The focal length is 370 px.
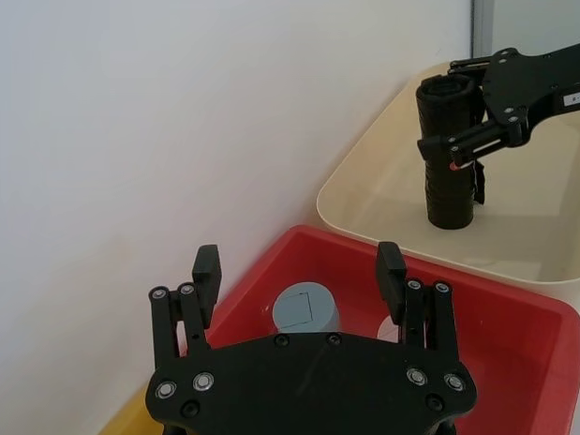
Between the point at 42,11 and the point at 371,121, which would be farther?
the point at 371,121

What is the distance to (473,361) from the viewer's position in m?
0.29

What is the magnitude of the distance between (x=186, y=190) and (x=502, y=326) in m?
0.26

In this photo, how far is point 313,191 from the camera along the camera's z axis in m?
0.41

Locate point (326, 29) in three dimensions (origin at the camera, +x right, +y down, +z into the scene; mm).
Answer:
(37, -189, 368)

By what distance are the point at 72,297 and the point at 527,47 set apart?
0.77m

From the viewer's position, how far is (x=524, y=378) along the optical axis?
27.2cm

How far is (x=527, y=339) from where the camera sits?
0.873 ft

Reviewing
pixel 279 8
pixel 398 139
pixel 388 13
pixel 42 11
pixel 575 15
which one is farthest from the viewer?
pixel 575 15

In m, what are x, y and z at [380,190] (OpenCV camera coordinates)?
(0.119, -0.035, 0.483)

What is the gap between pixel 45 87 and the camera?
7.64 inches

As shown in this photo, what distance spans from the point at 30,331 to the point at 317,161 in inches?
11.52

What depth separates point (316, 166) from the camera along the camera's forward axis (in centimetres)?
40.4

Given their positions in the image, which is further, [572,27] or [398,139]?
[572,27]

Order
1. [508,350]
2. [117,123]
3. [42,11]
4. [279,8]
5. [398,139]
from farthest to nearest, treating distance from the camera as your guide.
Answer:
[398,139] > [279,8] > [508,350] > [117,123] > [42,11]

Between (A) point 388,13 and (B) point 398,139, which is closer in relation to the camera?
(A) point 388,13

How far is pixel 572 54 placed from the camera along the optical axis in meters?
0.24

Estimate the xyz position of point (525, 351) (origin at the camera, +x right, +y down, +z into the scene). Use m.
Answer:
(0.175, 0.099, 0.272)

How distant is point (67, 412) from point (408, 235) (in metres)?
0.35

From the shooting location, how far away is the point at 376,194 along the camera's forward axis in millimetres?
480

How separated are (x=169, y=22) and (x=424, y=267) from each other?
25.6 cm

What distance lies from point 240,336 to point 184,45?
0.24 metres

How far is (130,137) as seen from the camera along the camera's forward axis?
236 millimetres
